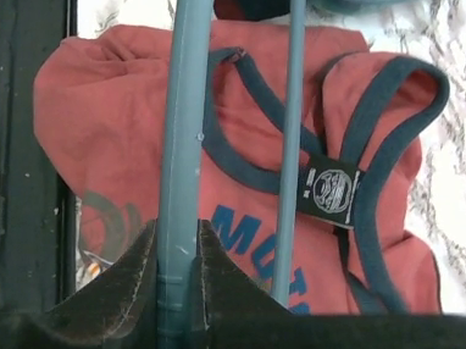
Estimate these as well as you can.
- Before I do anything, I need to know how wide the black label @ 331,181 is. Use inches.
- I'd estimate 1.4 in.
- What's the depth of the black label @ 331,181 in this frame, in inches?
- Estimated at 11.6 in.
